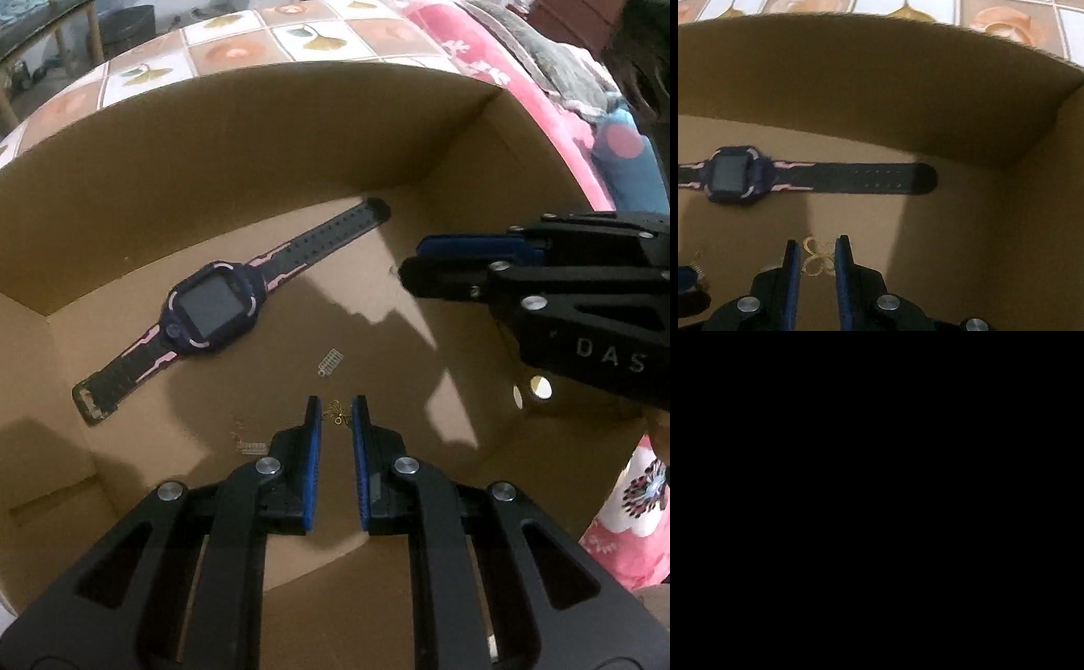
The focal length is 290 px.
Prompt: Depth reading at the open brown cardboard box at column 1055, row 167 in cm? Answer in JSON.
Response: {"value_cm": 11.2}

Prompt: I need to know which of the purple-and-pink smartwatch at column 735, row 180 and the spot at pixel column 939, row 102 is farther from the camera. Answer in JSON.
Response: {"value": "purple-and-pink smartwatch at column 735, row 180"}

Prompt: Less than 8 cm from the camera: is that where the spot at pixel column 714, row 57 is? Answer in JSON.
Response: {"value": false}

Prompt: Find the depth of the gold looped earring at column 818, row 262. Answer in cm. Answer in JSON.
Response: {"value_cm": 17.7}

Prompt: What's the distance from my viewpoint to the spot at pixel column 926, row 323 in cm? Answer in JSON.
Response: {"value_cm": 7.1}

